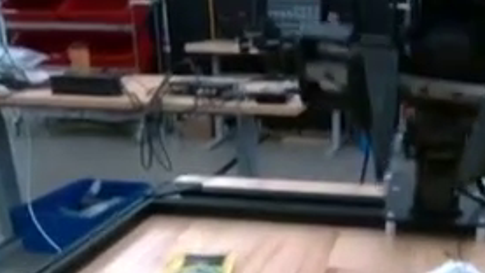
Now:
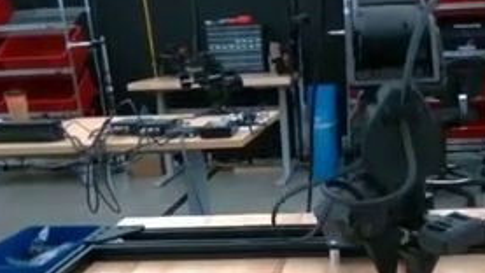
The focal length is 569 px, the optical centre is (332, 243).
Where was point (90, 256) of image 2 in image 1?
[147, 209]
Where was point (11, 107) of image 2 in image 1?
[73, 60]
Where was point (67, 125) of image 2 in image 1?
[126, 81]
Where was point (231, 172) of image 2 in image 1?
[280, 140]
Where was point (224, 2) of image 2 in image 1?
out of view
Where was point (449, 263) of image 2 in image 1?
out of view
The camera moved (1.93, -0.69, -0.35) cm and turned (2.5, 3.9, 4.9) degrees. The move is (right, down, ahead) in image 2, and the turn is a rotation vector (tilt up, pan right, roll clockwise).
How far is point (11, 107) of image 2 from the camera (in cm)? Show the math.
Match in image 1: (73, 60)
Lens distortion: small
Without the rotation = (73, 60) rotated by (-2.5, -3.9, -4.9) degrees = (14, 106)
Parallax in x = 14 − 11 = 3 px, too small to triangulate
Depth by eye ≈ 245.2 cm
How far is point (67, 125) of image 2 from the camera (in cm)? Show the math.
Match in image 1: (126, 81)
Lens distortion: small
Without the rotation = (126, 81) rotated by (-2.5, -3.9, -4.9) degrees = (71, 123)
Parallax in x = 71 − 67 = 4 px, too small to triangulate
Depth by eye ≈ 220.2 cm
